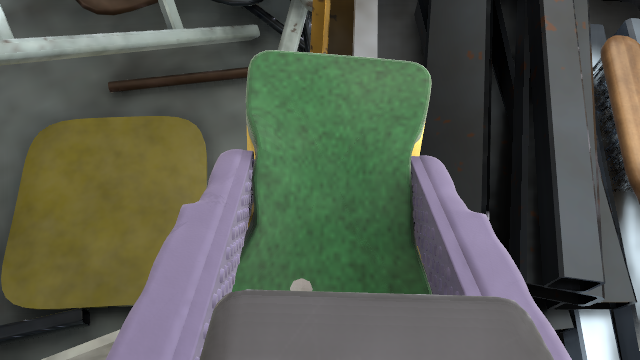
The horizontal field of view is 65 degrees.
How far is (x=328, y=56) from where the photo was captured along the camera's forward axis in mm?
178

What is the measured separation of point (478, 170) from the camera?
35.5cm

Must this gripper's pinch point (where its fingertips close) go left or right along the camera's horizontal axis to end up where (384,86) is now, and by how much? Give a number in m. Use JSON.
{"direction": "right", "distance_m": 0.019}

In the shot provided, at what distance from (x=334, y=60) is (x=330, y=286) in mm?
80

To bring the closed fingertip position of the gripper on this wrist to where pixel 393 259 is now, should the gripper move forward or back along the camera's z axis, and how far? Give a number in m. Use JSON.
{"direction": "back", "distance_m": 0.022}

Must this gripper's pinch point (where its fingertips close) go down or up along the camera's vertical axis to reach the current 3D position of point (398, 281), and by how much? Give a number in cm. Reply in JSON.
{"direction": "down", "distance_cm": 3.0}

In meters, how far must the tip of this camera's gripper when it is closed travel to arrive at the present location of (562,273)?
0.17

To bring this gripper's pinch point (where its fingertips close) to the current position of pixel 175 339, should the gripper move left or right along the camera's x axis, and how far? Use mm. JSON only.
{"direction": "left", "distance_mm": 28}

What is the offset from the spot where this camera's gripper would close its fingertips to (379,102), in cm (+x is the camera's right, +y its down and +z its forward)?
(1.6, -2.4, 0.1)

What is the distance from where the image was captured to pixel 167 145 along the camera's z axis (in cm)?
107.7

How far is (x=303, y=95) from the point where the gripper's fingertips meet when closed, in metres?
0.03

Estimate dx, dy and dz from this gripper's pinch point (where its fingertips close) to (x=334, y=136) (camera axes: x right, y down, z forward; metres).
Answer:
(0.001, -0.013, -0.004)

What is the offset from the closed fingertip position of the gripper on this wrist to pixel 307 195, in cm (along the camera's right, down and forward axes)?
(-0.7, 0.6, -1.4)

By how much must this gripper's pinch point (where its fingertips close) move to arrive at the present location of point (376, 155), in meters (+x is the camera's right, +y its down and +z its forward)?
(0.014, -0.006, -0.008)

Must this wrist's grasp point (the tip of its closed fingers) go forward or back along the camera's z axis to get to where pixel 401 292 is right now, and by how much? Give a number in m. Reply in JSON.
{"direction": "back", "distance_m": 0.026}

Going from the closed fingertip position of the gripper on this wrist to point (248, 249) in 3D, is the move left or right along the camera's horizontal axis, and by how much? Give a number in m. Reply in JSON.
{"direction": "left", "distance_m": 0.024}

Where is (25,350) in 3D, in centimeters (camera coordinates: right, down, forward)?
(-53.4, 30.9, 91.8)

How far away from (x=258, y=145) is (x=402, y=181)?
46mm

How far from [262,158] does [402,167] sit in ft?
0.14

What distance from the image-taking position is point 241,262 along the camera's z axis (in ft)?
0.47
